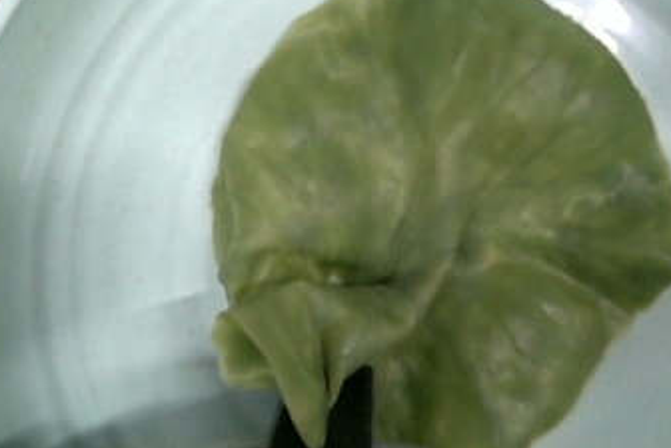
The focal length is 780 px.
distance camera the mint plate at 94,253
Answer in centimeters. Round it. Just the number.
15

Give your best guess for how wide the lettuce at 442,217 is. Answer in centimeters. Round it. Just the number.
9

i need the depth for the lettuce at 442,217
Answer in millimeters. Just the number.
146

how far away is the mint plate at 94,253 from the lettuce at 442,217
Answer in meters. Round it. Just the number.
0.07

